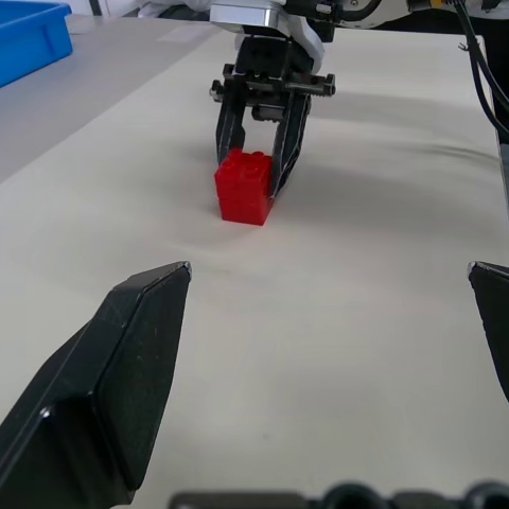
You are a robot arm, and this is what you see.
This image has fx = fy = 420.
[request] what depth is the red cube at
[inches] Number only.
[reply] 10.7
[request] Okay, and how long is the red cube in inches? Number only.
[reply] 2.0
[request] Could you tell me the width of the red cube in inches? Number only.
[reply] 1.4
